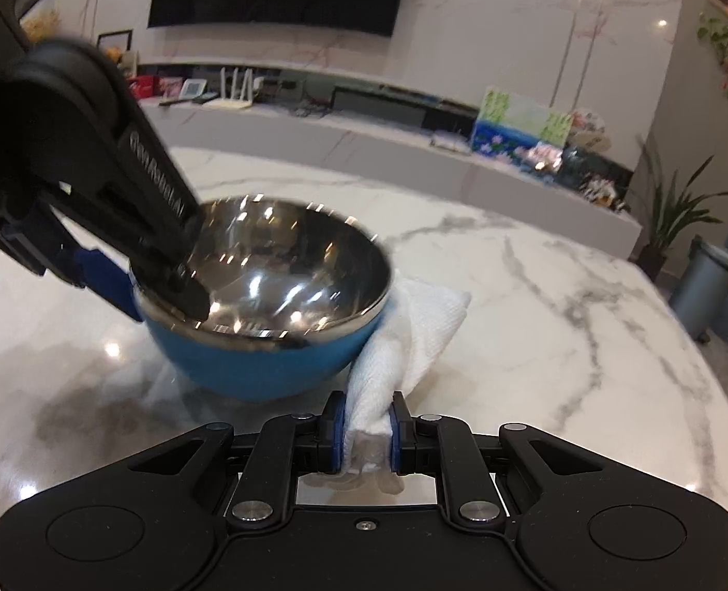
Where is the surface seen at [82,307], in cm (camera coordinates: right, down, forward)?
(-19.5, 0.7, 21.6)

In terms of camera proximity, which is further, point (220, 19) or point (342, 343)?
point (220, 19)

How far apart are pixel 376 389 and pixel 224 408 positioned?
0.324 ft

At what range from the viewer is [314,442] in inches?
3.57

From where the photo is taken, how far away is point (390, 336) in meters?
0.152

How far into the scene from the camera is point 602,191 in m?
1.338

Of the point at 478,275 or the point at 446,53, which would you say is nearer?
the point at 478,275

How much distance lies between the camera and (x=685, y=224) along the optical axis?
120.0 cm

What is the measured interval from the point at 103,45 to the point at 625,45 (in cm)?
259.2

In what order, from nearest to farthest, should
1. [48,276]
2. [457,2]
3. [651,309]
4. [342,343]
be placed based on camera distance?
[342,343], [48,276], [651,309], [457,2]

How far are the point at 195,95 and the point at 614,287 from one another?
1.828m

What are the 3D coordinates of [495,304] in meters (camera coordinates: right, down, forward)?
(0.114, 0.007, 0.323)

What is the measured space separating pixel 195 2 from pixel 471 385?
1.893 meters

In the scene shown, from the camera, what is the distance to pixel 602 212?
4.237 ft

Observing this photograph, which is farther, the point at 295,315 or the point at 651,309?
the point at 651,309

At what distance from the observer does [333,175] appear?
0.522 meters

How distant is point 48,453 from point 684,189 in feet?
6.353

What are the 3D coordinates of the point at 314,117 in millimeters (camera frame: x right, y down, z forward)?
(-196, -703, 1411)

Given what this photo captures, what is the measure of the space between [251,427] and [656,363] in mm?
365

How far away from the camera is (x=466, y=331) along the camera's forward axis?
28.2 centimetres

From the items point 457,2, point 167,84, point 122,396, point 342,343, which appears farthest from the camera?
point 167,84

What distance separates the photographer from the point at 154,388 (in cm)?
18.3

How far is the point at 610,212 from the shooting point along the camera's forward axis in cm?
128.9
